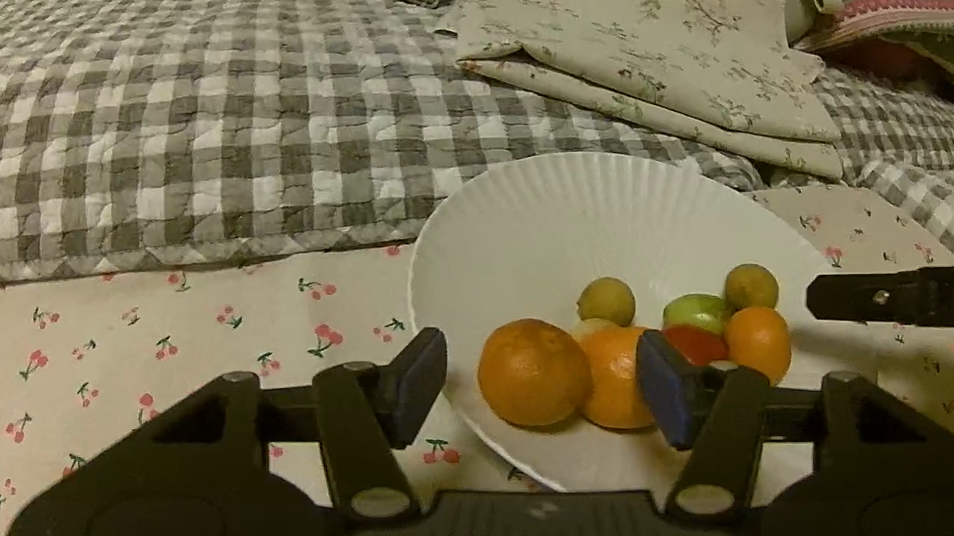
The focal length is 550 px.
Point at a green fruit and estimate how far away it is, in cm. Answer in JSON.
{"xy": [608, 299], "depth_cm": 24.2}
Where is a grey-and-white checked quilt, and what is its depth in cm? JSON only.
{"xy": [217, 106], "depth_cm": 25.0}
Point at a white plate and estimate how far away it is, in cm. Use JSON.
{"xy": [518, 242], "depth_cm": 26.6}
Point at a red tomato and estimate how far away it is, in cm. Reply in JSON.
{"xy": [707, 346], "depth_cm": 21.7}
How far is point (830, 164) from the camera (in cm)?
38.3
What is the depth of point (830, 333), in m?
0.239
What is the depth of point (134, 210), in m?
0.216
